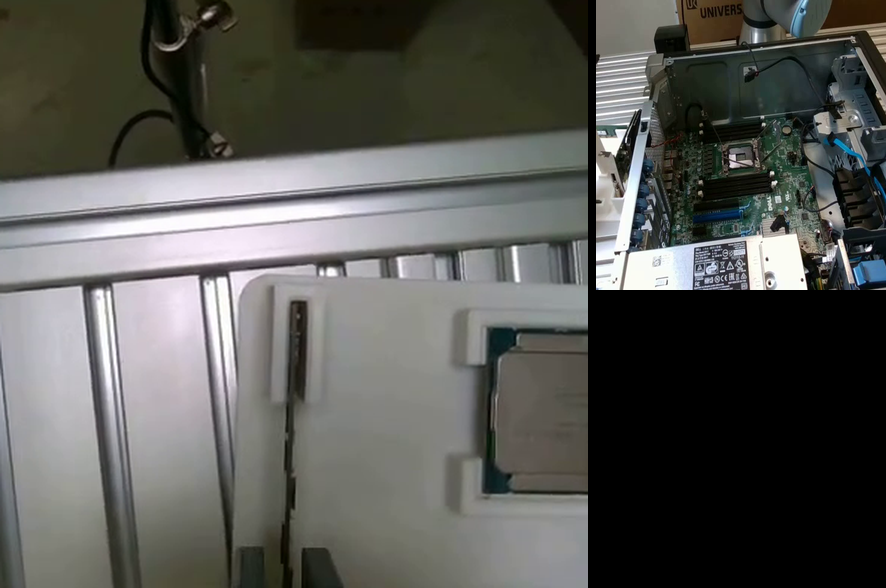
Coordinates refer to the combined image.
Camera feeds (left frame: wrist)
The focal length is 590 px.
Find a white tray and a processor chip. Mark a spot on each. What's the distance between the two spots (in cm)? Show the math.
White tray: pixel (391, 490), depth ~ 19.2 cm
Processor chip: pixel (555, 411), depth ~ 18.0 cm
Gap in the image plane ~ 5.5 cm
Depth gap = 19.2 - 18.0 = 1.2 cm
Distance = sqrt(gap in the image plane**2 + depth gap**2) = sqrt(5.5**2 + 1.2**2) = 5.6 cm
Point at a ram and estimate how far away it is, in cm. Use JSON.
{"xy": [287, 458], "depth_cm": 19.1}
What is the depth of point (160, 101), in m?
1.060
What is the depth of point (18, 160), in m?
1.050
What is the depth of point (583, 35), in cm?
106.4
